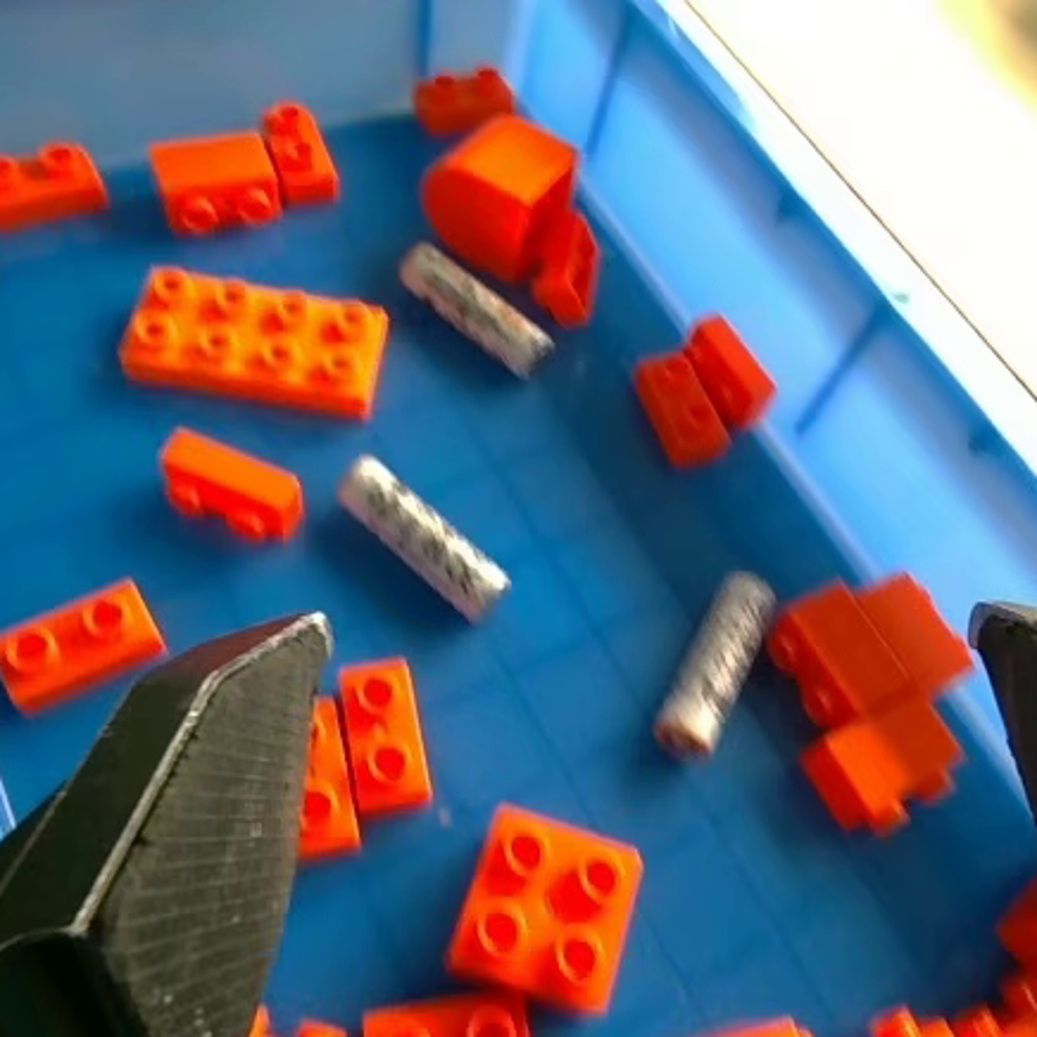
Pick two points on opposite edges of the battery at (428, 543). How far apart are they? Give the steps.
Physical span ≈ 4.3 cm
Opposite edges: (348, 471), (493, 602)
Span in the image = √((493 − 348)² + (602 − 471)²) = 195 px
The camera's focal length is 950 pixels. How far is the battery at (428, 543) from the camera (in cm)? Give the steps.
Depth = focal length × physical span / span in the image = 950 × 4.3 / 195 = 20.9 cm
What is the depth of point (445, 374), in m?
0.24
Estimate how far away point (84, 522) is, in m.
0.20
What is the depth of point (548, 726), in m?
0.20
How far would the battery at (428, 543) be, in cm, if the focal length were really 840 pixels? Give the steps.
Depth = focal length × physical span / span in the image = 840 × 4.3 / 195 = 18.5 cm
